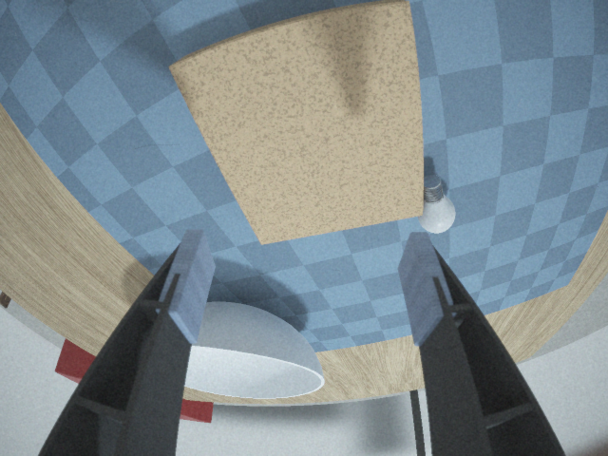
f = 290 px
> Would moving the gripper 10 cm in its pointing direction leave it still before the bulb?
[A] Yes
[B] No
[B]
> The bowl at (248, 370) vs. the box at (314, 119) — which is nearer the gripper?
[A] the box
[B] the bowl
[A]
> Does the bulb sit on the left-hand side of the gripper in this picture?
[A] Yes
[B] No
[B]
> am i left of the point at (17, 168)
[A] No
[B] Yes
[A]
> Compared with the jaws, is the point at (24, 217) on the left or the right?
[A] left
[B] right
[A]
